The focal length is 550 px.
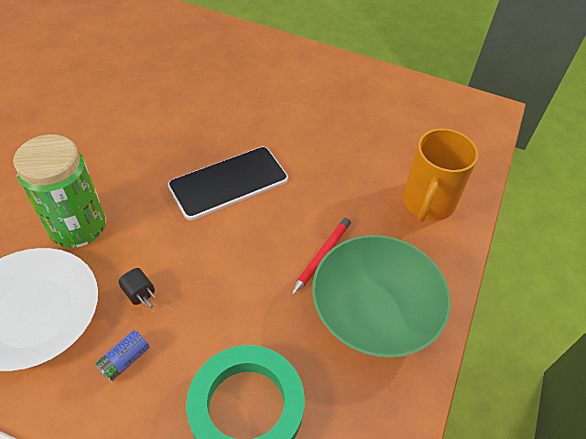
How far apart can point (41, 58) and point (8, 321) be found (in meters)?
0.466

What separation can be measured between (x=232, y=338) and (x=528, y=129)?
1.597m

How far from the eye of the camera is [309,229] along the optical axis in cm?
70.4

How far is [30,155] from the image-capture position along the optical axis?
23.09 inches

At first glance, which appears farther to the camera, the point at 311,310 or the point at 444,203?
the point at 444,203

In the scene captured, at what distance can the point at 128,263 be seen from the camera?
0.663m

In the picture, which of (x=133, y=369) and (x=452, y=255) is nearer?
(x=133, y=369)

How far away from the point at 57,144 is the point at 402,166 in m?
0.444

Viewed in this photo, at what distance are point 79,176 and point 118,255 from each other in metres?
0.116

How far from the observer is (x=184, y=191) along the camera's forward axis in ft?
2.372

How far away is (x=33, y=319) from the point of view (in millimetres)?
611

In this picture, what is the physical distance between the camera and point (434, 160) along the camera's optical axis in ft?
2.396

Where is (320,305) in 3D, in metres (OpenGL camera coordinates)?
(0.030, -0.095, -0.603)

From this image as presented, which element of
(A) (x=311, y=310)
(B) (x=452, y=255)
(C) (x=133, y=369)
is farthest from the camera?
(B) (x=452, y=255)

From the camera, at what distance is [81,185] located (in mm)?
609

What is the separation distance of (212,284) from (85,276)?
0.465 ft

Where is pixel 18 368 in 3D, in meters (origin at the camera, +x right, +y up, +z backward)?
(-0.273, -0.148, -0.560)

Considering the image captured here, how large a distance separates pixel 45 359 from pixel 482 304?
1.275 m

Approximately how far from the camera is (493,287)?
62.76 inches

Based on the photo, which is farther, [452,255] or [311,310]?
[452,255]

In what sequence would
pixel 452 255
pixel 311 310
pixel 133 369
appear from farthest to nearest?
pixel 452 255 → pixel 311 310 → pixel 133 369

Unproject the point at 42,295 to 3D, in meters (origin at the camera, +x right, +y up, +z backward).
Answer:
(-0.281, -0.086, -0.629)

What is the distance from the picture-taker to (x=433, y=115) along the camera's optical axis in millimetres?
845
